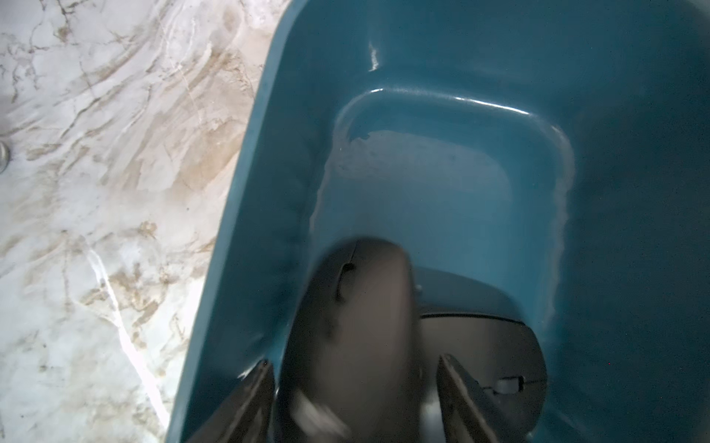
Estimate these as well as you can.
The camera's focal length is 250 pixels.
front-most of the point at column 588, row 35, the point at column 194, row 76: The point at column 588, row 35
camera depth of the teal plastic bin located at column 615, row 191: 4 inches
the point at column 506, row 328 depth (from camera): 4 inches
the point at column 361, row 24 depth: 4 inches
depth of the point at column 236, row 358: 4 inches
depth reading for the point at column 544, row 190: 5 inches
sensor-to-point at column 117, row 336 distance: 6 inches
